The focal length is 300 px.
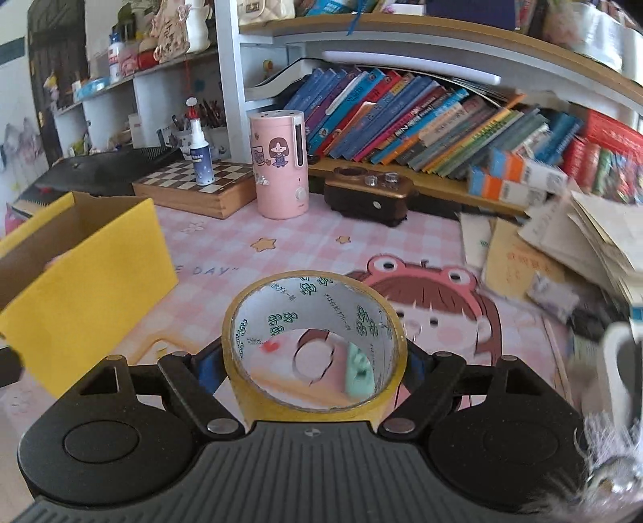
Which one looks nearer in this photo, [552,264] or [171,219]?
[552,264]

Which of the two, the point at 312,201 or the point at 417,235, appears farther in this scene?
the point at 312,201

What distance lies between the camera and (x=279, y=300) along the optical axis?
141 mm

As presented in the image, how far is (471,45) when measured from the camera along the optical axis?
1.171ft

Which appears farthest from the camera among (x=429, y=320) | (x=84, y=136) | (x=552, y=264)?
(x=84, y=136)

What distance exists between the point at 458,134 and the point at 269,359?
471 mm

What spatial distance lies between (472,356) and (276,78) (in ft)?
1.774

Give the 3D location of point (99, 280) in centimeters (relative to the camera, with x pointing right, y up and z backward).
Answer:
(-20.2, -1.3, -23.7)

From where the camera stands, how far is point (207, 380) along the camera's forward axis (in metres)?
0.095

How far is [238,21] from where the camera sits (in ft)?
1.329

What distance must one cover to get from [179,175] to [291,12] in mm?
385

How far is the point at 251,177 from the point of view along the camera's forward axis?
50.9 centimetres

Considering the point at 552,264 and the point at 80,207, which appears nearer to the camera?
the point at 552,264

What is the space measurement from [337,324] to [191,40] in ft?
1.990

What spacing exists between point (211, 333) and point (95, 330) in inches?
4.89

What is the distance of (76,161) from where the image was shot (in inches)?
32.53

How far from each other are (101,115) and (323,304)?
1243 mm

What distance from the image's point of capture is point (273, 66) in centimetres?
60.6

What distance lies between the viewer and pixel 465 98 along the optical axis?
1.331ft

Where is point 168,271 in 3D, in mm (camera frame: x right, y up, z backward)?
(-167, -5, -328)

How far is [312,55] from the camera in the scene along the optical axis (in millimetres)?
622

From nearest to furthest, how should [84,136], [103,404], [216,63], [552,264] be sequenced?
1. [103,404]
2. [552,264]
3. [216,63]
4. [84,136]

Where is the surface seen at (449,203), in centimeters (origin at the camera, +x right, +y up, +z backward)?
(23.8, 10.7, -46.4)
